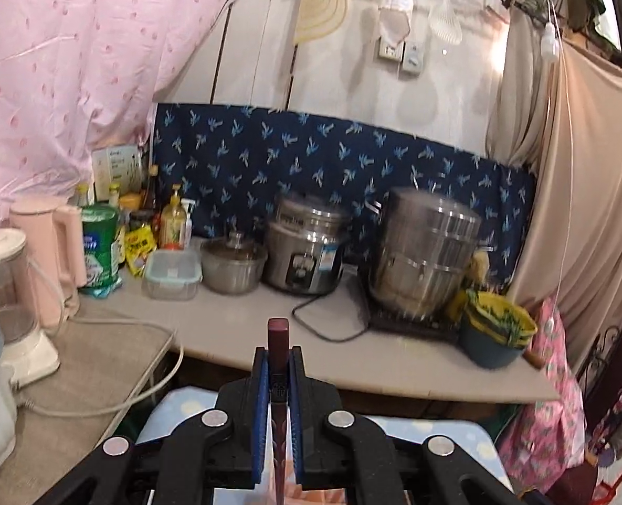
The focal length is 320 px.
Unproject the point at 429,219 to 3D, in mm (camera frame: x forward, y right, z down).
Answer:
(743, 286, -80)

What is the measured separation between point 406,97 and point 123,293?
3.779 ft

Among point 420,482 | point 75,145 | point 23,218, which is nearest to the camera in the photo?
point 420,482

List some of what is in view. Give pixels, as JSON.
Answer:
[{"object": "dark red chopstick", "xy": [277, 435]}]

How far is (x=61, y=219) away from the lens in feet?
1.468

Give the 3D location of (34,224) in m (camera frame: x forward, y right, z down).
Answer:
(0.414, -0.482, -0.059)

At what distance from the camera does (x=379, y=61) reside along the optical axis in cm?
104.3

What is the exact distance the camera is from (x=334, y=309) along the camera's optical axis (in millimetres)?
900

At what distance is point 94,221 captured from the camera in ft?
1.970

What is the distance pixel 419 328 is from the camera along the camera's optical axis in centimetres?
82.1

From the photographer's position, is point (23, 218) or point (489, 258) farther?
point (489, 258)

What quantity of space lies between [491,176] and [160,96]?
1249 mm

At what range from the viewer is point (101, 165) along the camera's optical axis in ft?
2.691

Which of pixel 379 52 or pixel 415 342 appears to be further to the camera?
pixel 379 52

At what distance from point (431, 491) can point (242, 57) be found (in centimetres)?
129.1

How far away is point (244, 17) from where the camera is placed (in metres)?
0.980

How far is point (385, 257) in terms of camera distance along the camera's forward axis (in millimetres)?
840

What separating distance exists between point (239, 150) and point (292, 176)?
0.204 meters
